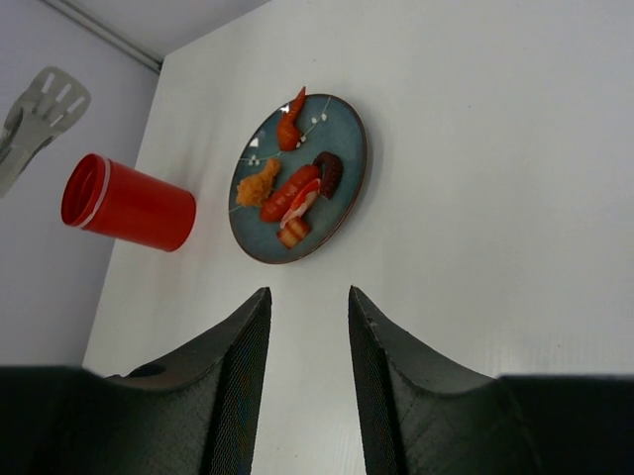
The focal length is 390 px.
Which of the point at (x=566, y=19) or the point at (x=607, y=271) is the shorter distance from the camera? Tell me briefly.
Should be the point at (x=607, y=271).

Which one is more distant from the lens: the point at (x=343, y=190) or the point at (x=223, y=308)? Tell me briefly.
The point at (x=223, y=308), by depth.

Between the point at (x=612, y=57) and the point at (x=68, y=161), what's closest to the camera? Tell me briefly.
Closer: the point at (x=612, y=57)

